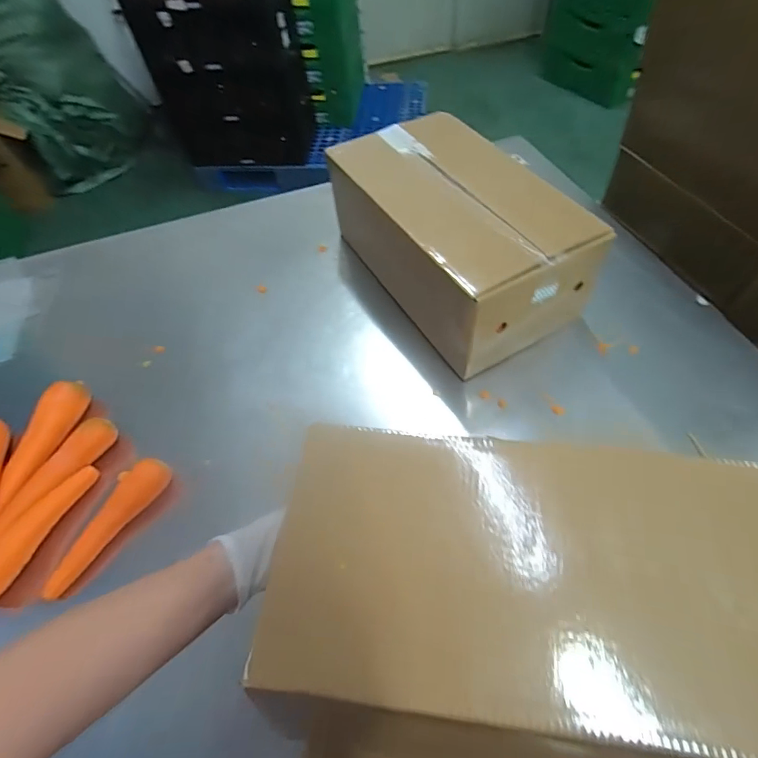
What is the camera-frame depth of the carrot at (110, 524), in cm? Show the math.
Edges: (168, 467), (41, 597)
Physical size parallel to the image plane ≈ 22.9 cm
Apparent size = sqrt((168 - 41)^2 + (597 - 467)^2) = 182 px
Focal length ≈ 450 px
Distance = focal length * physical size / apparent size = 450 * 22.9 / 182 = 56.6 cm
